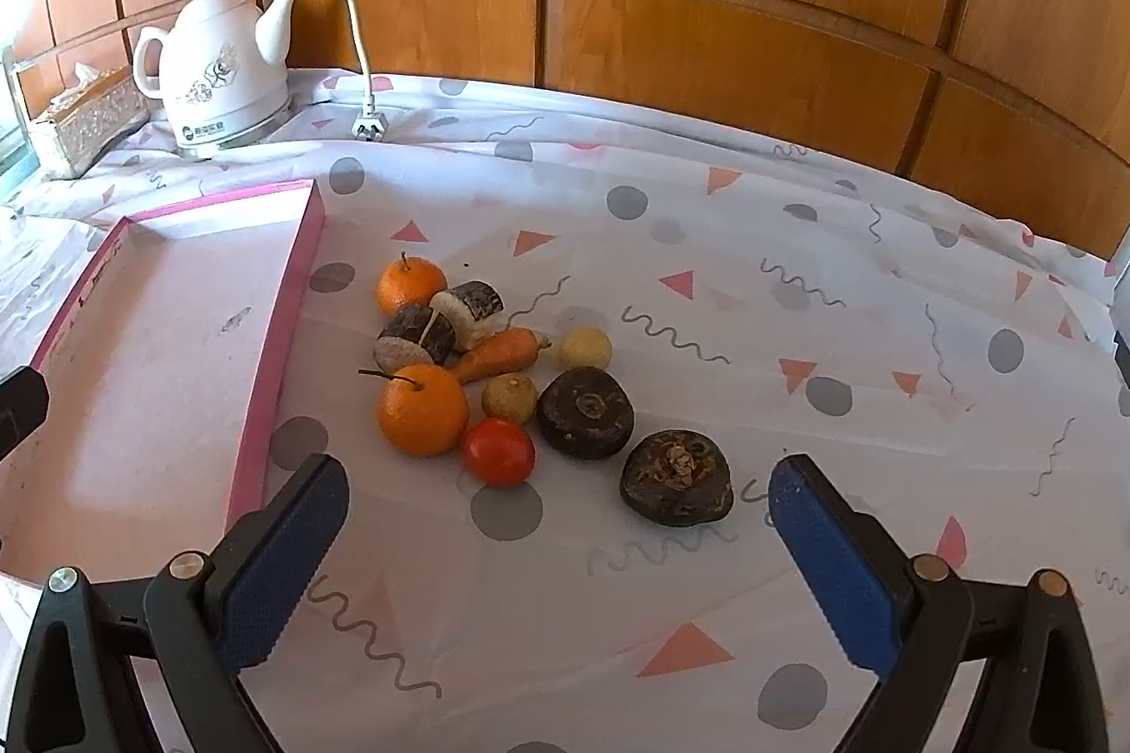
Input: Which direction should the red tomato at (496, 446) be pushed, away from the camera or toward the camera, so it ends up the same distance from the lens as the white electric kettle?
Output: Away from the camera
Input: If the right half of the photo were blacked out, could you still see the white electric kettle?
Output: Yes
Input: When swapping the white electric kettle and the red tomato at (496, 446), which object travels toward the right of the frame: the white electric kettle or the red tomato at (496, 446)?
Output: The white electric kettle
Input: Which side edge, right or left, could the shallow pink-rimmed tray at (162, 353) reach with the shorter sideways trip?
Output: Left
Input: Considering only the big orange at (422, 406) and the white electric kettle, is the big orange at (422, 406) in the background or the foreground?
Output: The foreground
